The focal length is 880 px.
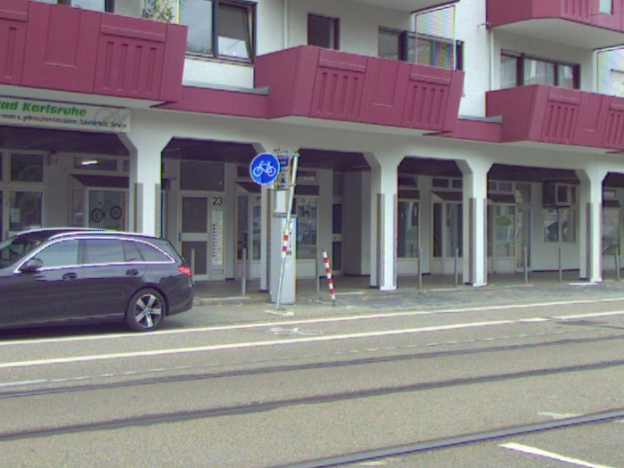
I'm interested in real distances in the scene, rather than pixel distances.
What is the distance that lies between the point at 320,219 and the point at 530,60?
689cm

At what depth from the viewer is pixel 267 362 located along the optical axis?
9167 millimetres

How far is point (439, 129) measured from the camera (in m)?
21.2

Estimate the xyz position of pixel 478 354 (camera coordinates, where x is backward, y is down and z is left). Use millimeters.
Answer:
(-10424, 1304, -1821)

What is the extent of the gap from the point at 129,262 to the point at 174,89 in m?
3.83

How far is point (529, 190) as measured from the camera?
31065 mm

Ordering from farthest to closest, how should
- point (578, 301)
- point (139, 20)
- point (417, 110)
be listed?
point (417, 110)
point (578, 301)
point (139, 20)

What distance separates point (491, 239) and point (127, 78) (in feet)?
57.7

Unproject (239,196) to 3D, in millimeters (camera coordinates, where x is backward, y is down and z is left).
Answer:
(-22513, -931, 1894)

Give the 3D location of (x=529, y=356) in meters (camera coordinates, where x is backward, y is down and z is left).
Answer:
(-10.32, 1.29, -2.34)

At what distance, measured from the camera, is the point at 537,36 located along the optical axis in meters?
24.3

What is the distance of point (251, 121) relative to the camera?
17.8 m

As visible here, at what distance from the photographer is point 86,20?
44.9 feet

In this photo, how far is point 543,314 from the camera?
15.2 metres

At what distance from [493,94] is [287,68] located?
746cm

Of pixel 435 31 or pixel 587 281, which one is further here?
pixel 587 281

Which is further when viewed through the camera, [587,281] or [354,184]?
[354,184]

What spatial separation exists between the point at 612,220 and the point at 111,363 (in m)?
28.1

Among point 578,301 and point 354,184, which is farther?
point 354,184

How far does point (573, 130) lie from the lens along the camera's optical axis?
23191 mm

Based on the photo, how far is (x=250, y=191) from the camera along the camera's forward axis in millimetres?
22609

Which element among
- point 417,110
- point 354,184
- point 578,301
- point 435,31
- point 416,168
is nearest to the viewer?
point 578,301

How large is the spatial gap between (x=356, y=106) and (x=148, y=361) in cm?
1000
